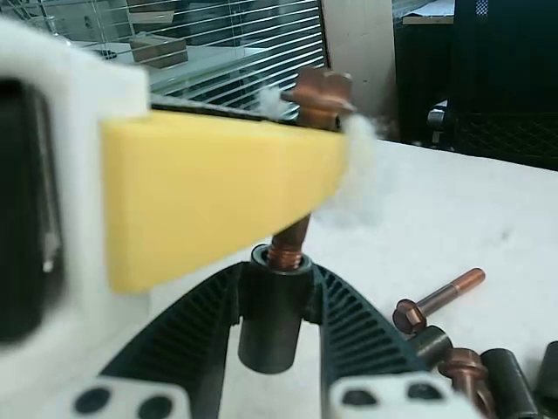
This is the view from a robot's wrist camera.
Query: Depth check: which is nearer the camera, the surface at [438, 116] or the black sleeve at [271, 335]? Tell me briefly.
Result: I'd say the black sleeve at [271, 335].
Query: Give the depth of the surface at [294, 284] relative to the camera. Use centimetres. Tell me briefly.
Result: About 11.6 centimeters.
Query: Camera distance of the surface at [313, 384] in centimetres? Tell me briefly.
Result: The depth is 21.4 centimeters.
Query: Farther one, the surface at [525, 85] or the surface at [219, 227]? Tell me briefly.
Result: Farther: the surface at [525, 85]
Query: Can you measure the black sleeve at [271, 335] to the surface at [363, 106] in centimetres? Tell me briefly.
Result: Approximately 134.2 centimeters.
